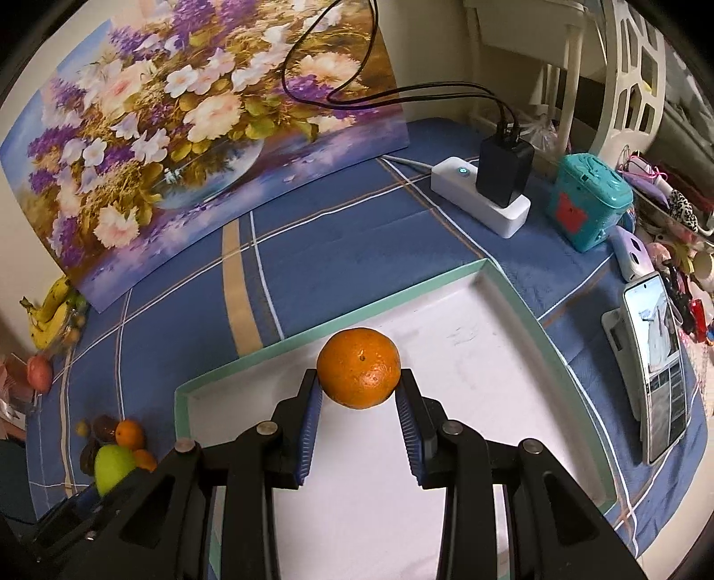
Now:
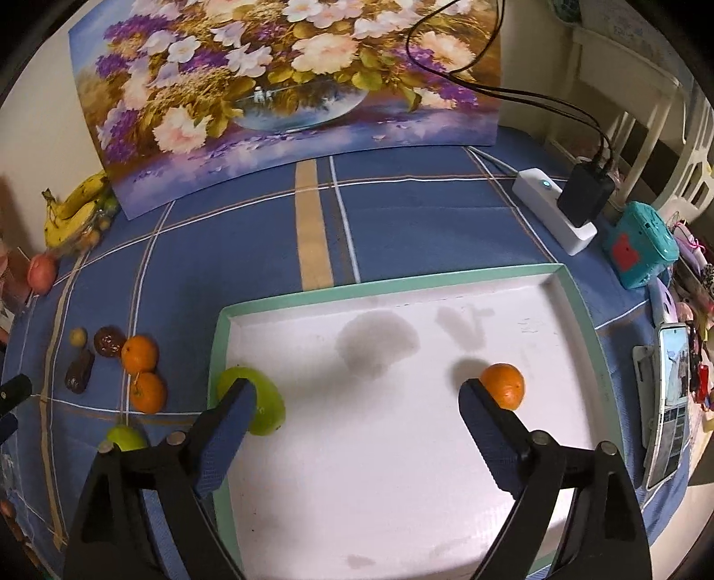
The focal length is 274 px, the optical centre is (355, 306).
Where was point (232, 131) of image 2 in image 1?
[158, 215]
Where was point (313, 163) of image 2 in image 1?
[236, 224]
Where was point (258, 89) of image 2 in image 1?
[167, 171]
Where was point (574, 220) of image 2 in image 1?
[498, 200]
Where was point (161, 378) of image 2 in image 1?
[151, 452]
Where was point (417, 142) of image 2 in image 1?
[328, 170]
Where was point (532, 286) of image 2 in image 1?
[461, 290]
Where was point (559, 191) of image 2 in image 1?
[476, 174]
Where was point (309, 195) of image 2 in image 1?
[234, 259]
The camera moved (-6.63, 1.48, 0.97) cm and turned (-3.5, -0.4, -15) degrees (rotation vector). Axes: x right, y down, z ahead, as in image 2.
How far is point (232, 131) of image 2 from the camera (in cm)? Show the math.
In image 1: (158, 215)
Lens distortion: too large to triangulate
Depth by eye ≈ 26.3 cm
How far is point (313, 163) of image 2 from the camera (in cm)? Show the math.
In image 1: (236, 224)
Lens distortion: too large to triangulate
Depth by eye ≈ 31.0 cm
